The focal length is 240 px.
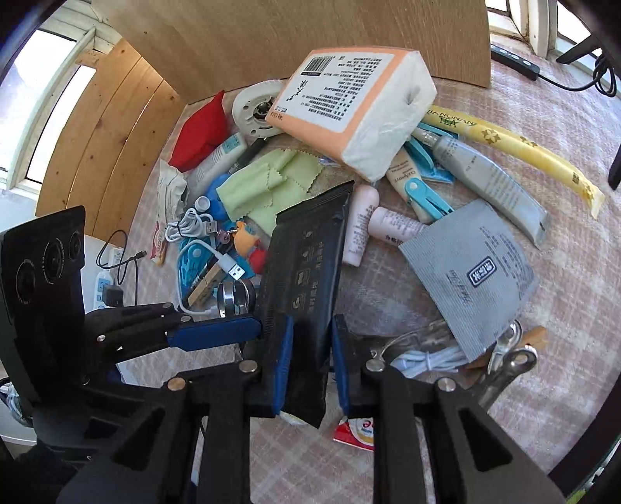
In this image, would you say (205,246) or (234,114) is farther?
(205,246)

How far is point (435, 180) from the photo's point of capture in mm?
138

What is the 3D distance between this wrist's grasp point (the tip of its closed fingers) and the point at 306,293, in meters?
0.018

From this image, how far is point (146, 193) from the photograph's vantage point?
397 mm

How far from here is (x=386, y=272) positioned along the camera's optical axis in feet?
0.494

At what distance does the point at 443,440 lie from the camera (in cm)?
4.5

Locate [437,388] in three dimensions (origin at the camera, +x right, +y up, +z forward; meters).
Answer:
(0.042, -0.044, 0.063)

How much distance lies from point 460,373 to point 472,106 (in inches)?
7.85

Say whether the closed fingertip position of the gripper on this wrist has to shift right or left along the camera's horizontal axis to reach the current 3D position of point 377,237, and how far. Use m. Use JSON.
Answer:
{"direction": "right", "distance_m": 0.041}

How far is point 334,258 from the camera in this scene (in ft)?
0.422

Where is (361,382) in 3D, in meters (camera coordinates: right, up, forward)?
(0.017, -0.043, 0.074)

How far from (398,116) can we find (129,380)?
0.595 m

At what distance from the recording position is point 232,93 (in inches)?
12.04

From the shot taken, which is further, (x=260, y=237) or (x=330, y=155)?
(x=260, y=237)

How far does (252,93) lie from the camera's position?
0.562 ft

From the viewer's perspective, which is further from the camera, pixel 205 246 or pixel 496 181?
pixel 205 246

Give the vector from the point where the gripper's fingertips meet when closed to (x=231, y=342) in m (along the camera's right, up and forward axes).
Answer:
(-0.050, -0.015, 0.006)

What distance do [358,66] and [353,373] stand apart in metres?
0.160

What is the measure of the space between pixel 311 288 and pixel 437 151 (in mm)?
115

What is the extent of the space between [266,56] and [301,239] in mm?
251

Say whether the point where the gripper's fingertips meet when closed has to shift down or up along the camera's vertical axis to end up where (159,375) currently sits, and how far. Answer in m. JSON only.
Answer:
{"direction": "down", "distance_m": 0.135}

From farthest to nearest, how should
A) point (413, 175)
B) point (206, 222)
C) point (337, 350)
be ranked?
1. point (206, 222)
2. point (413, 175)
3. point (337, 350)

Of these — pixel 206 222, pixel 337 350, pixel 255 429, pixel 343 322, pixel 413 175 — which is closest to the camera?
pixel 337 350

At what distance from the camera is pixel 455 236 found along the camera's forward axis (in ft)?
0.359

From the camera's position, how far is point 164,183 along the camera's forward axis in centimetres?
23.5

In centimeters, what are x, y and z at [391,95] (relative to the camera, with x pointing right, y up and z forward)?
(4.2, 8.6, 9.9)

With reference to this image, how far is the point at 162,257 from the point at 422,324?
0.326 metres
